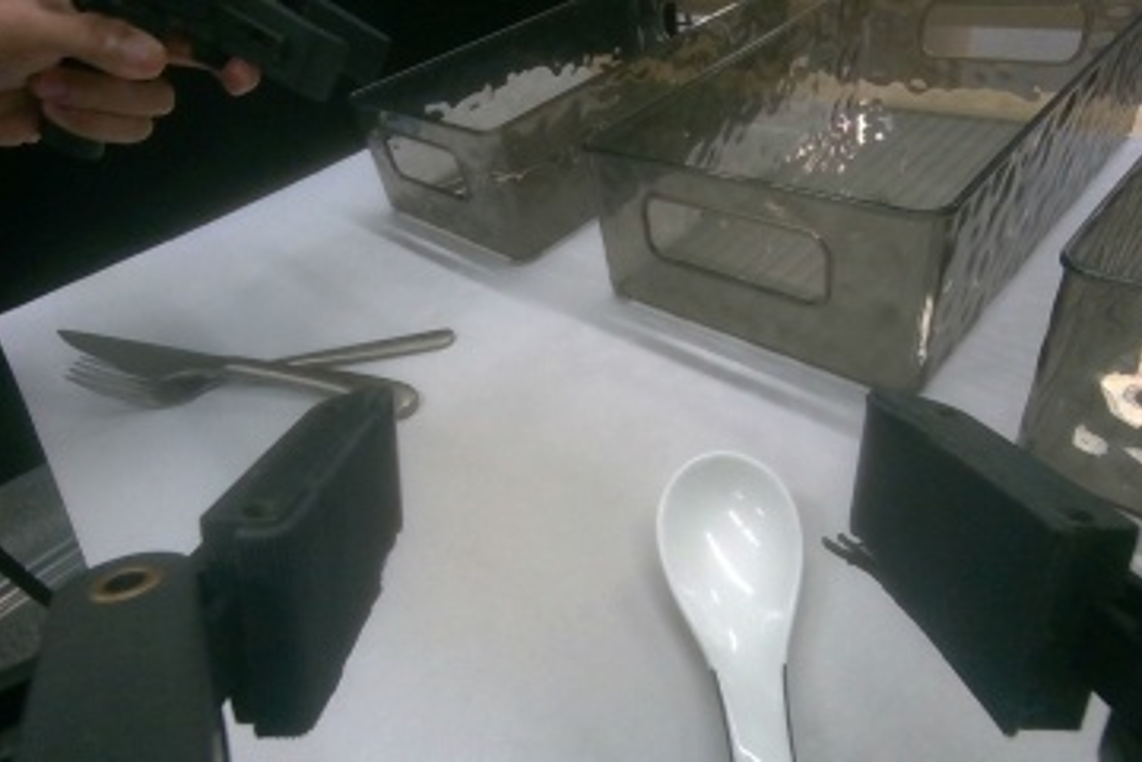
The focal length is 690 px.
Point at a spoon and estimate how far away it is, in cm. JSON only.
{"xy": [731, 531], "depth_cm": 21.5}
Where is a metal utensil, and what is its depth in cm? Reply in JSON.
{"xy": [147, 373], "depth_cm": 34.7}
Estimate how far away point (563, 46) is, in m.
0.518
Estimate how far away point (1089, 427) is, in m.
0.192
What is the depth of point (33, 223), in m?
0.997
